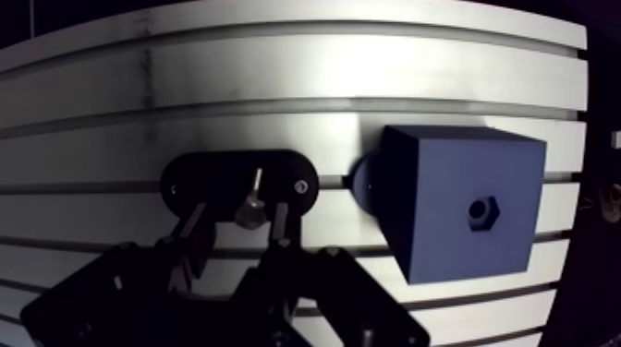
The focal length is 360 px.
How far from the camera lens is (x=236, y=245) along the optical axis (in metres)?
0.24

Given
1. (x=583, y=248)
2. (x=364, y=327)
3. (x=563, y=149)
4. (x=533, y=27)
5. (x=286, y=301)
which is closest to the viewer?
(x=364, y=327)

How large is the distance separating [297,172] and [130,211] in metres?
0.13

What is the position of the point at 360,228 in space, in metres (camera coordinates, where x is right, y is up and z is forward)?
(0.036, -0.031, 0.236)

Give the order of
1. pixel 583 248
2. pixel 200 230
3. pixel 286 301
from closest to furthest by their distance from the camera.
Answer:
pixel 286 301 < pixel 200 230 < pixel 583 248

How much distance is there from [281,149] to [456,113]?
11.9 cm

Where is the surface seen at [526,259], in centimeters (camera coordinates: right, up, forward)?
(12.1, -4.2, 16.5)

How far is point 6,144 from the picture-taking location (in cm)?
22.1

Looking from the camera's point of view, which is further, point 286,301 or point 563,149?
point 563,149

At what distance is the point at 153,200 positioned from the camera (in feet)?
0.76

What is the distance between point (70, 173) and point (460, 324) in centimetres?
33.5

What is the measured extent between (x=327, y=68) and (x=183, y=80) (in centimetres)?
9.2

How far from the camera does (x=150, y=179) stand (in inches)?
8.99

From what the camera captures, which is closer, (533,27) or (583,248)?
(533,27)

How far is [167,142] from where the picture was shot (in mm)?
223

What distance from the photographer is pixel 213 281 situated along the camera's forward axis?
24.8 cm

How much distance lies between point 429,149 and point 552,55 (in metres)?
0.16

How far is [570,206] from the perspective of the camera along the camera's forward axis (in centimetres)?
23.3

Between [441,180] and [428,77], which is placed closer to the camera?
[441,180]

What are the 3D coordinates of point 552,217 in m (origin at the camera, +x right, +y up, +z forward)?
(0.198, -0.028, 0.235)

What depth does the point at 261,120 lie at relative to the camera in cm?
21.9

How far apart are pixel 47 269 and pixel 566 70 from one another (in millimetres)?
465

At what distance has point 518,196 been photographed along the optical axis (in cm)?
15.6
